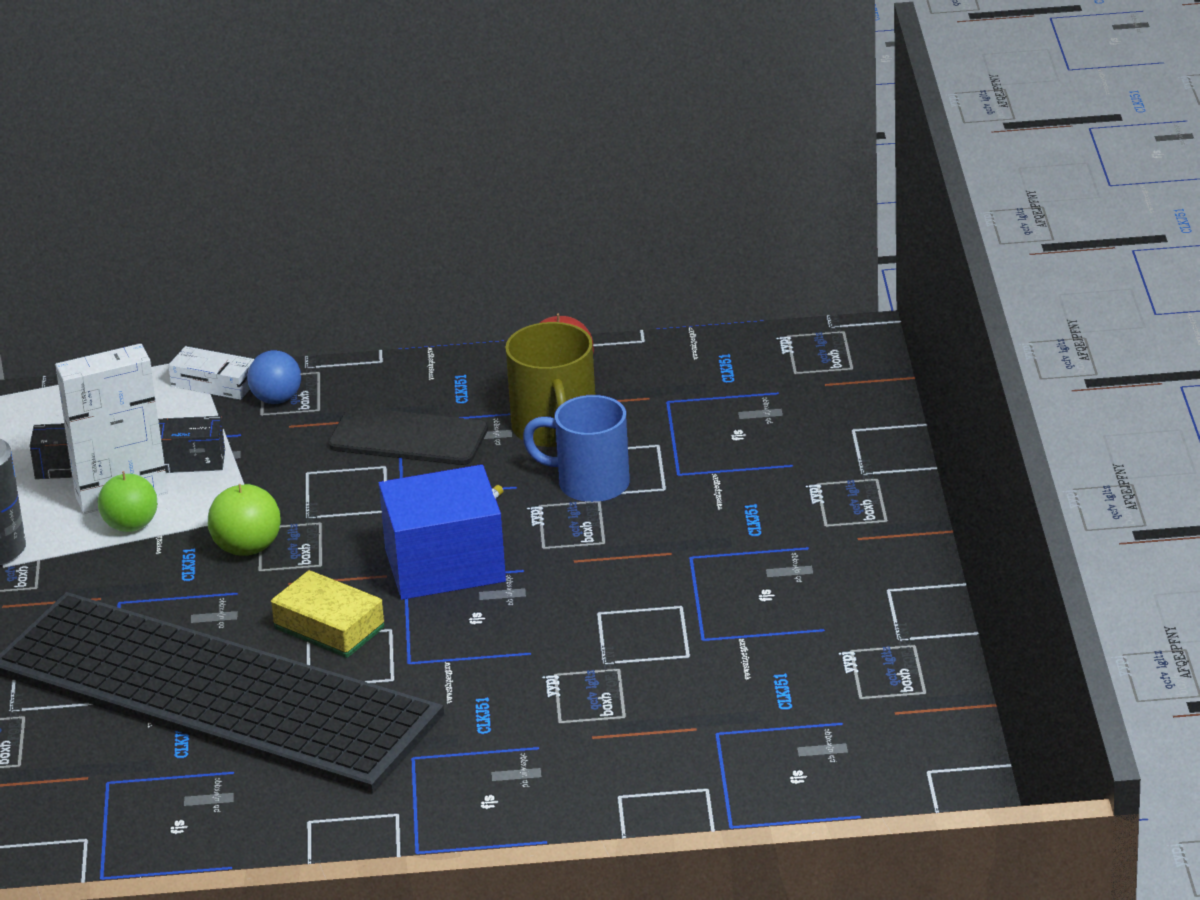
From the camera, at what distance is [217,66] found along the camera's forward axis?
4337 mm

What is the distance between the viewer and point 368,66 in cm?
435.0

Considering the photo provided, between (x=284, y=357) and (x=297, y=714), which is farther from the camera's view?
(x=284, y=357)

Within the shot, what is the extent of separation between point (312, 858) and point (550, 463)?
0.624 m

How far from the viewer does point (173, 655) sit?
12.134 ft

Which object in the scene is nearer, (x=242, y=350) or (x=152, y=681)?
(x=152, y=681)

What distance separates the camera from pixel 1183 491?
515.4 cm

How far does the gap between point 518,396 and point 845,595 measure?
0.441 meters

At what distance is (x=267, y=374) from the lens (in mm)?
4047

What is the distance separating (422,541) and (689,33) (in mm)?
872

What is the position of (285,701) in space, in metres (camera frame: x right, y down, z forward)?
(-0.297, 0.238, 3.624)

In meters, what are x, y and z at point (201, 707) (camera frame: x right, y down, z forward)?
(-0.376, 0.243, 3.623)

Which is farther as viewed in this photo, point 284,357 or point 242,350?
point 242,350

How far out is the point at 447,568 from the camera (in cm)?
377.0

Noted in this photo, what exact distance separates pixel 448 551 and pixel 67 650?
38.2 centimetres

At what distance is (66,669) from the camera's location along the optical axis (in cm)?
368.3

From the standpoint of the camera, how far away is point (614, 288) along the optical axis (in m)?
4.536
